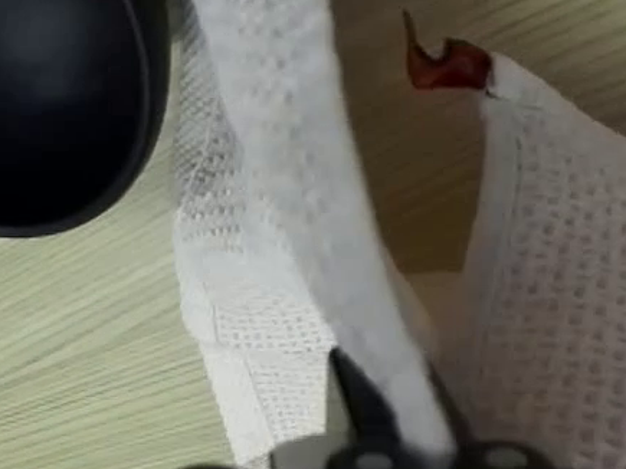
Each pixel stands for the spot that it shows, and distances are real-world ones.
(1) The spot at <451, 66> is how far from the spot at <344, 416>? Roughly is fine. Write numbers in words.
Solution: seventeen centimetres
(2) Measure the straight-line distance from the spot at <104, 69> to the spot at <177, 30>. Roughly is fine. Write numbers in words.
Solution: three centimetres
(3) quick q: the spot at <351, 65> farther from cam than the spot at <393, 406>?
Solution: yes
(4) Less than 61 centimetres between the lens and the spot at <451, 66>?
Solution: yes
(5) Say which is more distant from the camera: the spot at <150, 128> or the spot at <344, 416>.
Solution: the spot at <150, 128>
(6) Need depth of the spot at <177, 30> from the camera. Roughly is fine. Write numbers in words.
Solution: thirty-one centimetres
